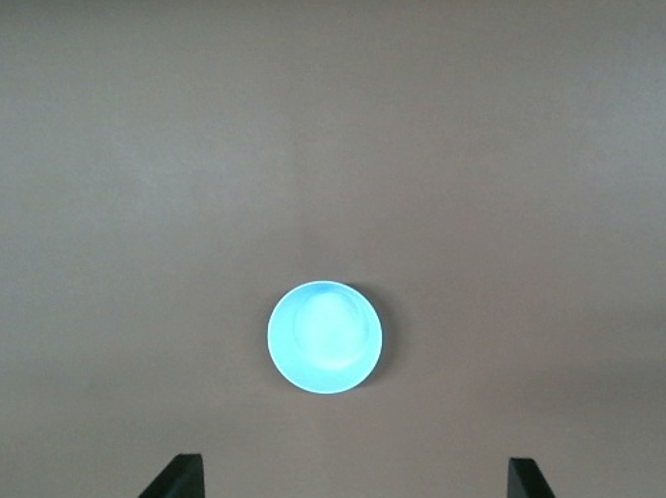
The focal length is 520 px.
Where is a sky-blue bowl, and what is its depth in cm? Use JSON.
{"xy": [324, 336], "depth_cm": 57.6}
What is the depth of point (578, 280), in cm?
55.9
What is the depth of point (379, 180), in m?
0.556
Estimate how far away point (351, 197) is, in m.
0.560
